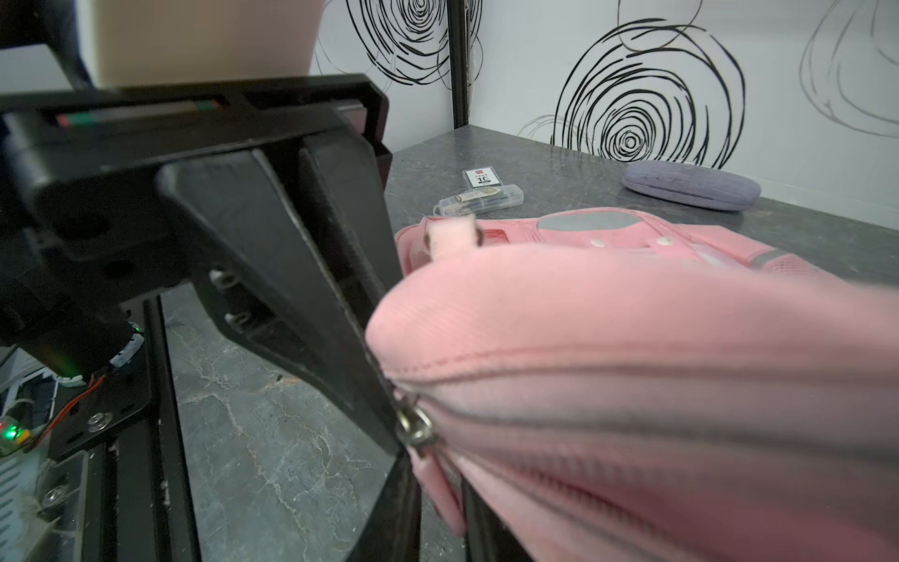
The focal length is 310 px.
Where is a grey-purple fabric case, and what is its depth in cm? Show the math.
Position in the image: (688, 184)
Opposite edges: (688, 204), (694, 165)
Size in the image = sqrt((694 - 688)^2 + (204 - 165)^2) = 39 px
Physical size: about 5.2 cm
Depth = focal length * physical size / size in the image = 310 * 5.2 / 39 = 41.3 cm
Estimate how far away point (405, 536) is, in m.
0.061
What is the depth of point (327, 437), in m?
0.249
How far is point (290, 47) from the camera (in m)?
0.088
